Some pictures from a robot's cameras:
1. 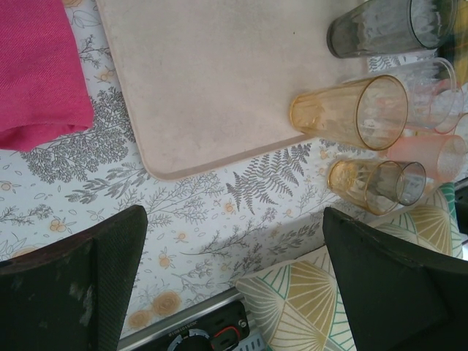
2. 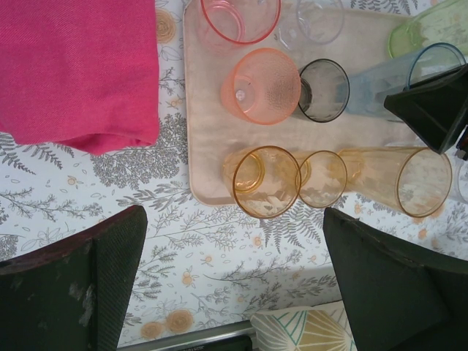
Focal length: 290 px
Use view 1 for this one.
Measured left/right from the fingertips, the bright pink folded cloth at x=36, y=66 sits 185 millimeters to the left.
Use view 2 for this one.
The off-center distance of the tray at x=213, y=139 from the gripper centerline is 28 millimeters to the left.
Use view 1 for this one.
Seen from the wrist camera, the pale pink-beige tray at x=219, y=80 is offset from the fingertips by 20 millimeters to the left.
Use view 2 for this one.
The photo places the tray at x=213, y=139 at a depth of 388 millimeters.
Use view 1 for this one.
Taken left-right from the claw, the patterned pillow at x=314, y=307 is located 108 millimeters to the right.
